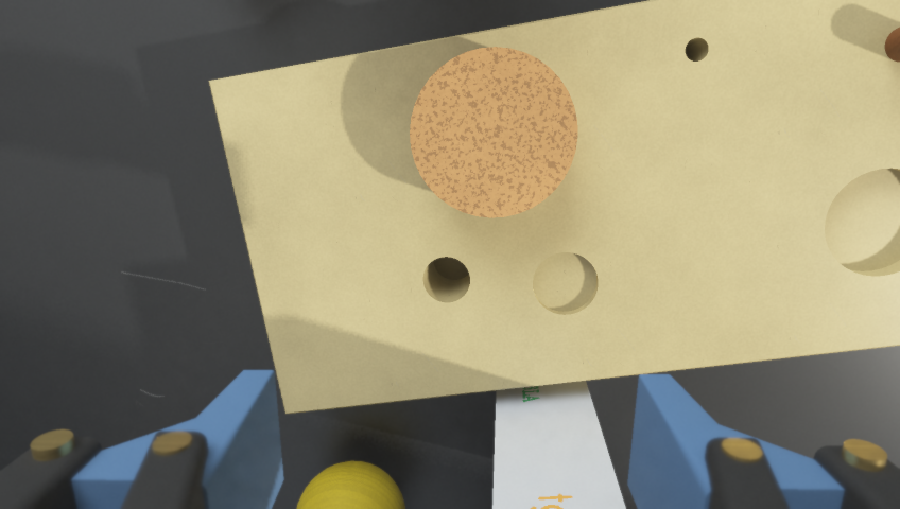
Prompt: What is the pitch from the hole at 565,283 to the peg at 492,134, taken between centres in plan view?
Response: approx. 5.0 centimeters

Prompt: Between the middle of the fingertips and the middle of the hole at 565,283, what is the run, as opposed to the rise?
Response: approx. 2.7 centimeters

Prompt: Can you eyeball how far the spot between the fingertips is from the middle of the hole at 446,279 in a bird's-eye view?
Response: approx. 1.0 centimeters

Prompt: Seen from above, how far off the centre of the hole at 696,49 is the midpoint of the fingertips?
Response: approx. 9.2 centimeters

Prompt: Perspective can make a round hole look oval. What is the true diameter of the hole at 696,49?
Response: approx. 0.6 centimeters

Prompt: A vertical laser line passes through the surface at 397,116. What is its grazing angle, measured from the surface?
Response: approx. 90°

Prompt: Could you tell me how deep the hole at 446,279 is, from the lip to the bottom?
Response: approx. 2.8 centimeters

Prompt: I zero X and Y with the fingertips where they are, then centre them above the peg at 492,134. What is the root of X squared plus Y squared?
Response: approx. 4.8 centimeters

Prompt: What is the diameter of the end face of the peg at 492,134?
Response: approx. 4.4 centimeters

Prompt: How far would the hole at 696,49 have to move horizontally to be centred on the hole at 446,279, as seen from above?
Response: approx. 9.6 centimeters

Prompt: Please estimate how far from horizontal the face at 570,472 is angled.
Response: approx. 90°

